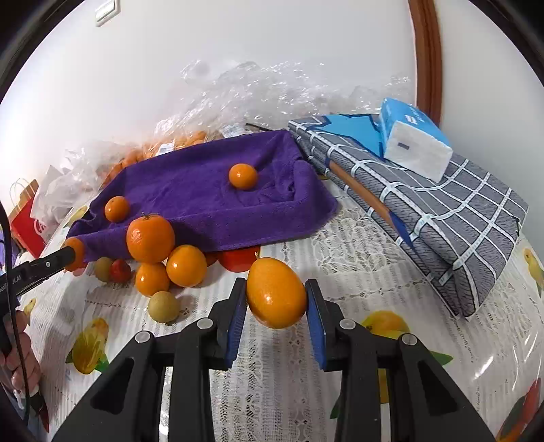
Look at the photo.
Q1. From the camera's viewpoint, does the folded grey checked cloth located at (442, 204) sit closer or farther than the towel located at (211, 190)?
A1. Closer.

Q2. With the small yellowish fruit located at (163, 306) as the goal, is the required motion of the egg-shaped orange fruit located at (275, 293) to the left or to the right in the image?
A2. Left.

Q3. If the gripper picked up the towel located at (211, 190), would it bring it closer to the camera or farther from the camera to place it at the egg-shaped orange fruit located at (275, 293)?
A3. Closer.

